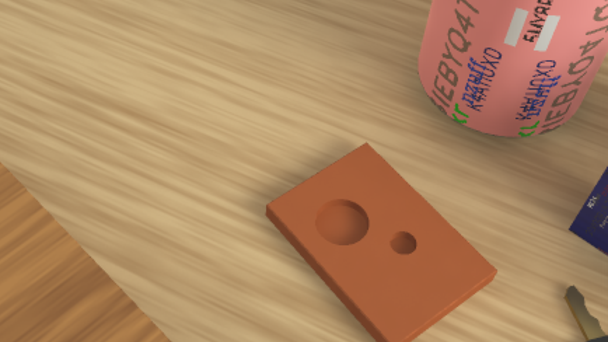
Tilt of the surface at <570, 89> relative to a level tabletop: 90 deg
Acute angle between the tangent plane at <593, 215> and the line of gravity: 0 deg
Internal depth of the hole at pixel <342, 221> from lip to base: 5 mm
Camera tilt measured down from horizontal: 55 deg
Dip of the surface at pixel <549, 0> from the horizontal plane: 90 deg
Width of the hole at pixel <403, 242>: 10 mm
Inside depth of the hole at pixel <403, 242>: 5 mm
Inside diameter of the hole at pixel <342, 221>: 21 mm
